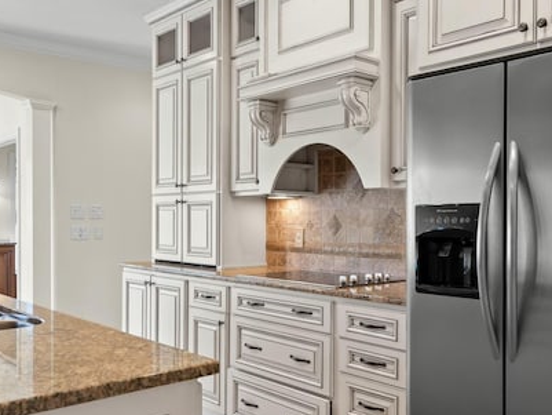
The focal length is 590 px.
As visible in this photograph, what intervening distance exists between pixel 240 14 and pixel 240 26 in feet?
0.26

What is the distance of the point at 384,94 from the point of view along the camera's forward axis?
2664 mm

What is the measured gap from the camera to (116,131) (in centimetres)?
520

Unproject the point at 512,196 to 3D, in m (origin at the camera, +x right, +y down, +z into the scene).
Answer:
(0.70, -0.03, 1.74)

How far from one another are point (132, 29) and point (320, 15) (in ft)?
6.72

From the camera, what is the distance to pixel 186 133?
3791mm

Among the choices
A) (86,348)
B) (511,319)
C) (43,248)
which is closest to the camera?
(86,348)

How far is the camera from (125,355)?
1307mm

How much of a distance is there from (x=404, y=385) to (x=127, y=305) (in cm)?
234

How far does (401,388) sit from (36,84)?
12.5ft

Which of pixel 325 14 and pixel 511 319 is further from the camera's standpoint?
pixel 325 14

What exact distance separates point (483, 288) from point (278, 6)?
202 cm

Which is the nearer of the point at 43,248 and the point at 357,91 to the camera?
the point at 357,91

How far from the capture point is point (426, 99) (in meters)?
2.05

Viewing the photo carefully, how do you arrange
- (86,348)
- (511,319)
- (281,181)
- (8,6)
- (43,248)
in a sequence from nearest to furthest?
(86,348) → (511,319) → (281,181) → (8,6) → (43,248)

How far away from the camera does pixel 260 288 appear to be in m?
3.00

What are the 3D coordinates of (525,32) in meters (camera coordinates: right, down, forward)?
(0.79, -0.56, 1.88)

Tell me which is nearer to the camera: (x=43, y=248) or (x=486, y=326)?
(x=486, y=326)

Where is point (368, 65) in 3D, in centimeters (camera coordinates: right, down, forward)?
(41, -63, 263)

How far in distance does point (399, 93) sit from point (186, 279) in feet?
5.59

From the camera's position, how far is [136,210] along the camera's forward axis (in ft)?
17.6

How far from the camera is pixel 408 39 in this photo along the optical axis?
2.61 meters

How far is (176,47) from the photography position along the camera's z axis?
12.8ft
